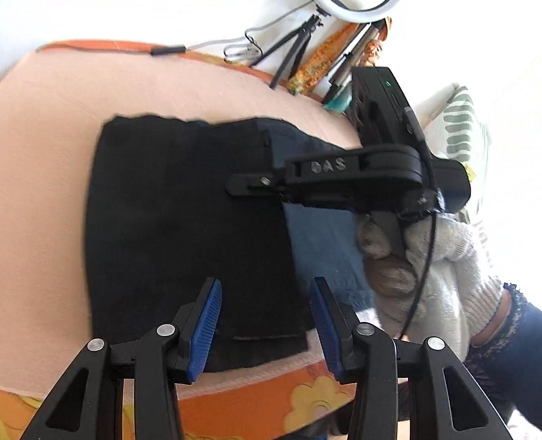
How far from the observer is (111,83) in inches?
9.53

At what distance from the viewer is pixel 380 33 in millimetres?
409

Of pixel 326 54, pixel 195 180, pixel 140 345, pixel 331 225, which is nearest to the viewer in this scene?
pixel 140 345

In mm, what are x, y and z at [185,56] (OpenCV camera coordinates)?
(-169, -325, 383)

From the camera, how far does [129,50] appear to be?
0.318 metres

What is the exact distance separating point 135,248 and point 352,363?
0.144 metres

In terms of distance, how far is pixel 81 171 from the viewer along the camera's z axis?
16.3 centimetres

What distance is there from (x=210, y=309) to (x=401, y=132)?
0.492 feet

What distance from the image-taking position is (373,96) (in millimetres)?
144

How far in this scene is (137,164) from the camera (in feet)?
0.589

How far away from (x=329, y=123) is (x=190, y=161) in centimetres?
40.0

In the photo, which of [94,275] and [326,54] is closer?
[94,275]

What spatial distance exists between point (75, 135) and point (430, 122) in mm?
1068

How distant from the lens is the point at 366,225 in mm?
169

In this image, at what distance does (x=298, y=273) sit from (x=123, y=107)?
0.879 ft

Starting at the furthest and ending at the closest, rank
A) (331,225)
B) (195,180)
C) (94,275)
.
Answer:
(331,225) > (195,180) > (94,275)

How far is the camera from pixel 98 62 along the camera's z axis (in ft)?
0.840

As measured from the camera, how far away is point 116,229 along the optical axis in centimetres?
14.3

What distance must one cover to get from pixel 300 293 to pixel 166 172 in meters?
0.151

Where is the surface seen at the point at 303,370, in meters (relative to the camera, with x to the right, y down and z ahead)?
(0.026, 0.117, 0.163)

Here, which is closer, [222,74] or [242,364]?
[242,364]

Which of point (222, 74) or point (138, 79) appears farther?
point (222, 74)

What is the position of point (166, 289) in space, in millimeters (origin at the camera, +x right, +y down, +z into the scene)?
(-67, 45, 143)
